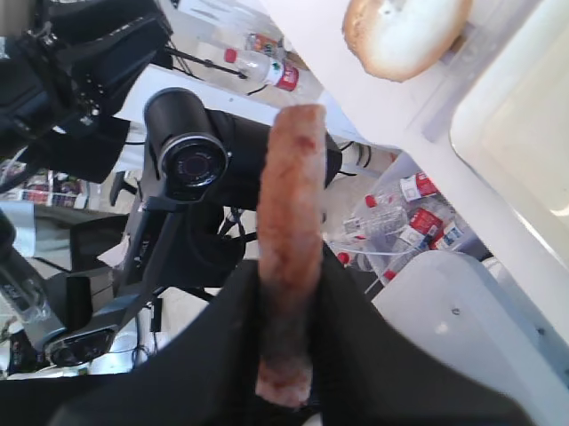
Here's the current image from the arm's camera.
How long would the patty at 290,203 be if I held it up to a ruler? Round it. 0.08 metres.
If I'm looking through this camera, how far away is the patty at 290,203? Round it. 0.10 metres.
